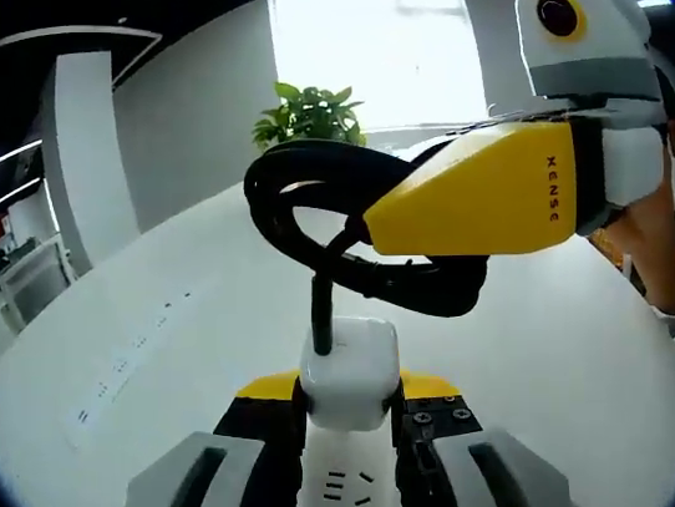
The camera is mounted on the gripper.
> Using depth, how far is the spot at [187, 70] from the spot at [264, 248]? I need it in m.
about 2.68 meters
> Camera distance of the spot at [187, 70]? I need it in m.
about 1.84 meters
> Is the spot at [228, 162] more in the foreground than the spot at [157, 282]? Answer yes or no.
no
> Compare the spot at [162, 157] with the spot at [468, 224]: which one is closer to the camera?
the spot at [468, 224]
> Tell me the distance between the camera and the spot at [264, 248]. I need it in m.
about 0.44 meters
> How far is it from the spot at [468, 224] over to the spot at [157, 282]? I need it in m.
about 0.49 meters
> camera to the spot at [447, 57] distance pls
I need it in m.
about 1.59 meters
